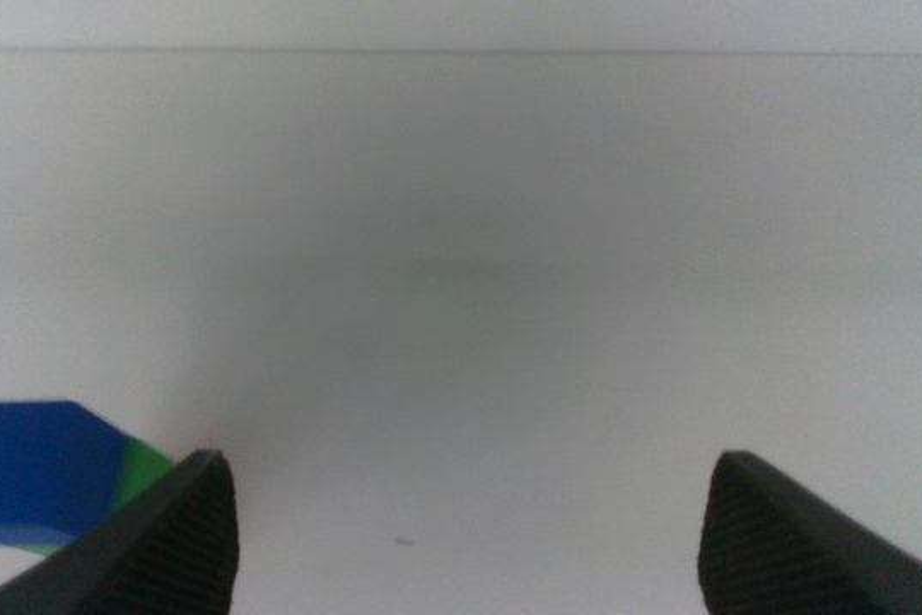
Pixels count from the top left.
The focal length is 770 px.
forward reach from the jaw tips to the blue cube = 16.4 centimetres.
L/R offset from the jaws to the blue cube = 16.5 centimetres left.
